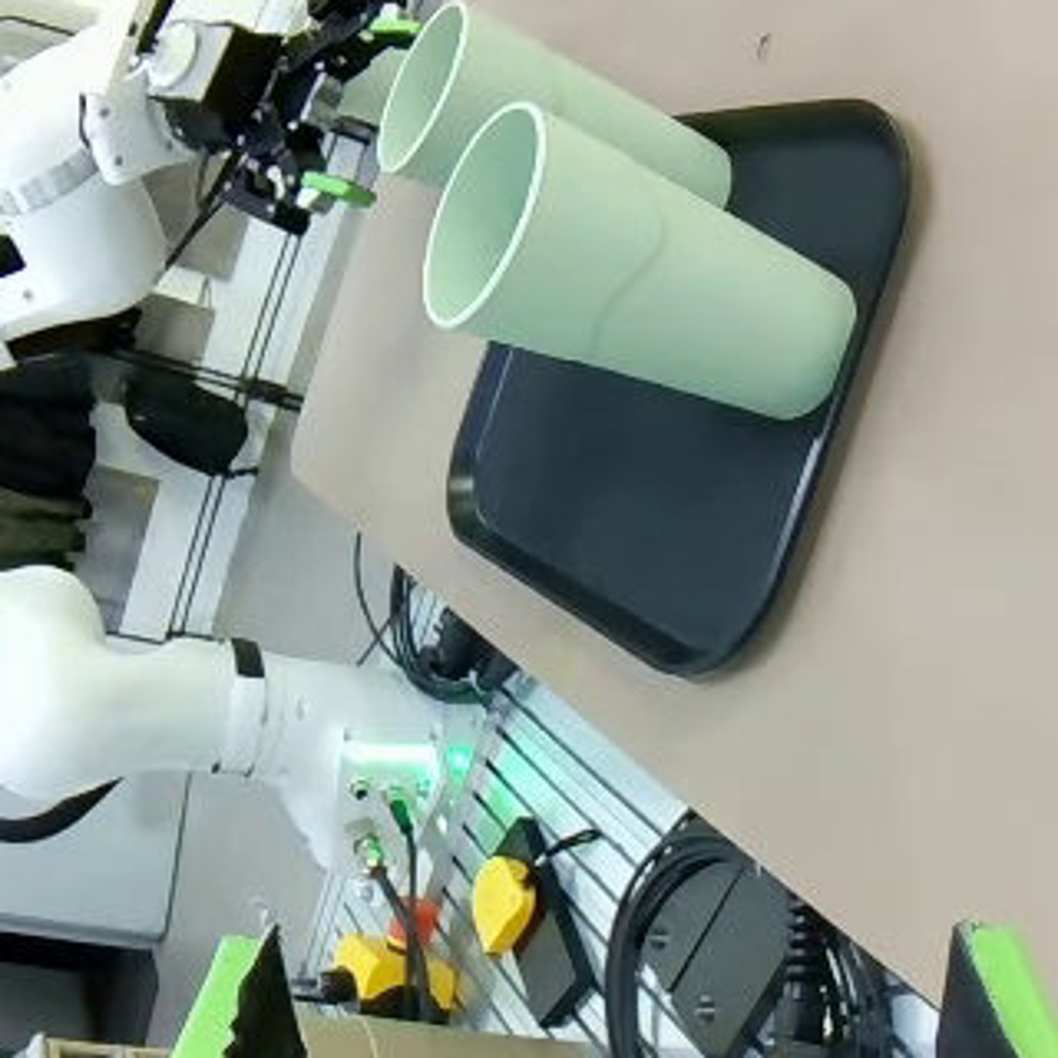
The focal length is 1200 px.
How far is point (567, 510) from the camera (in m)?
0.641
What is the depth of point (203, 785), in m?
4.323
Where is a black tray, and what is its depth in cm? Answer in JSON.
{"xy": [643, 504], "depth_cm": 57.9}
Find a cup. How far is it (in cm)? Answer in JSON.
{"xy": [570, 256], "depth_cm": 39.1}
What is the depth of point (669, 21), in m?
0.653
